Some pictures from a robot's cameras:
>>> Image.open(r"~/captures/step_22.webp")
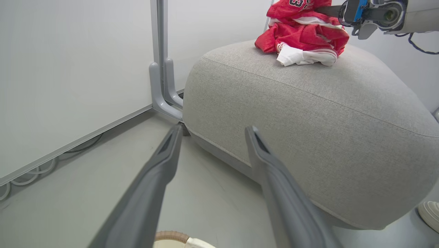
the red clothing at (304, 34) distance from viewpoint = 14 in
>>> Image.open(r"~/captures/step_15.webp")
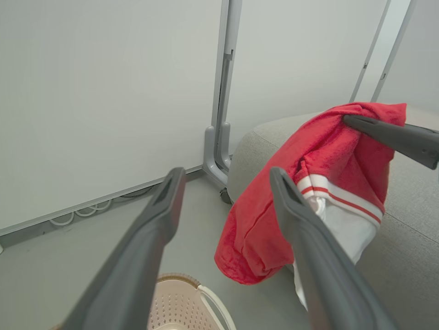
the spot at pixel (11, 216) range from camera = 22 in
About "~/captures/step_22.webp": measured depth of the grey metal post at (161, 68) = 26 in
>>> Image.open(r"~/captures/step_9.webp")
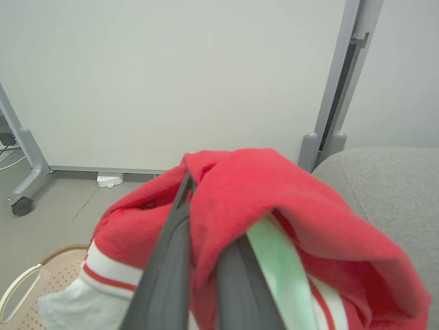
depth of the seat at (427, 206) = 11 in
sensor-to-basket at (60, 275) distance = 18 in
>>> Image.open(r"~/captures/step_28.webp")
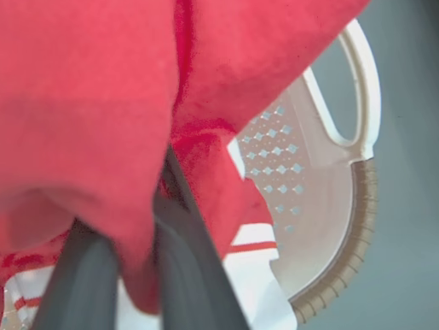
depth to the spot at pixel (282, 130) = 10 in
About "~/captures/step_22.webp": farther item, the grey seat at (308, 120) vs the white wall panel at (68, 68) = the white wall panel
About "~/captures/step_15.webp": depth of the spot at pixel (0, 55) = 16 in
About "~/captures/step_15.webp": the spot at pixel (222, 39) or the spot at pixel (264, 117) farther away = the spot at pixel (264, 117)
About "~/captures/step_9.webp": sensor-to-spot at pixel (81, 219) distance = 28 in
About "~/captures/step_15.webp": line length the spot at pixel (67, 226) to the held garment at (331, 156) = 31 in
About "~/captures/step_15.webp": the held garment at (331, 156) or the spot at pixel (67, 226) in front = the held garment at (331, 156)
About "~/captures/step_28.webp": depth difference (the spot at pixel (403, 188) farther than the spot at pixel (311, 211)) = 8 in
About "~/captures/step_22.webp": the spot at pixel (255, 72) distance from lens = 14 in
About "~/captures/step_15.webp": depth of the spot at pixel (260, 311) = 21 in
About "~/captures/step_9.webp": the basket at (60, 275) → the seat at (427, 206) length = 25 in
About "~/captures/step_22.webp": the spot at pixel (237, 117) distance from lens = 15 in
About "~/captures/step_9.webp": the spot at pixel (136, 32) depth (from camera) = 21 in
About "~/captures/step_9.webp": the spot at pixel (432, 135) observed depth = 26 in
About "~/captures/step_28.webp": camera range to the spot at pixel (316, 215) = 9 in
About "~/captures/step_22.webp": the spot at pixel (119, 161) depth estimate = 21 in
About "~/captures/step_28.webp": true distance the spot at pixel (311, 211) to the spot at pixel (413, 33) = 13 in
